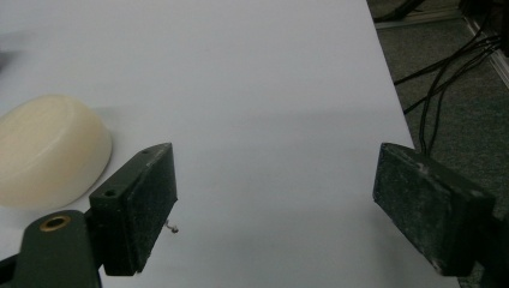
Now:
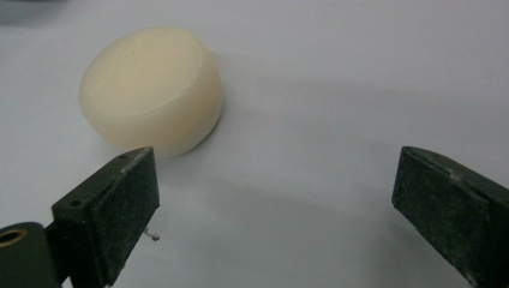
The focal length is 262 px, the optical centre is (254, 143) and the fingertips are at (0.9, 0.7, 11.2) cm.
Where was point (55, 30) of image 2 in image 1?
out of view
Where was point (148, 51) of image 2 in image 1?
[28, 118]
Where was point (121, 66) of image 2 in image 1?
[4, 135]
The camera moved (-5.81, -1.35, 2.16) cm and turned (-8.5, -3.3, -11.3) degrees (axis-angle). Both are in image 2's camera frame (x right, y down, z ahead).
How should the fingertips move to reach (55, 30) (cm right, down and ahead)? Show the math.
Same point in image 1: out of view, so can't triangulate
Estimated depth ≈ 21.4 cm
Right of the camera ≈ -16.4 cm
Down from the camera ≈ -9.4 cm
Offset = (right, down, depth) − fingertips = (-16.4, -9.4, 21.4) − (0.9, 0.7, 11.2) = (-17.3, -10.1, 10.2) cm
Would the fingertips close on that exact spot? no
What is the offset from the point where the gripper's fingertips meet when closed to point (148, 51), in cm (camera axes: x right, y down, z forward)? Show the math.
Same point in image 1: (28, 118)
Lens distortion: small
Without the rotation = (28, 118) rotated by (8.5, 3.3, 11.3) degrees = (58, 38)
Parallax in x = 58 − 148 = -90 px
Pixels from centre = 58 − 254 = -196 px
Depth = (focal length × move right − pixels from centre × move ahead) / parallax = (262 × (-5.81) − (-196) × 2.16) / (-90) = (-1522.22 − (-423.36)) / (-90) = -1098.86 / (-90) = 12.2 cm
Right of the camera = (x − centre x) × depth / focal length = (148 − 254) × 12.2 / 262 = -4.9 cm
Down from the camera = (y − centre y) × depth / focal length = (51 − 143) × 12.2 / 262 = -4.3 cm
Offset = (right, down, depth) − fingertips = (-4.9, -4.3, 12.2) − (0.9, 0.7, 11.2) = (-5.8, -5.0, 1.0) cm
Would the fingertips close on that exact spot? no
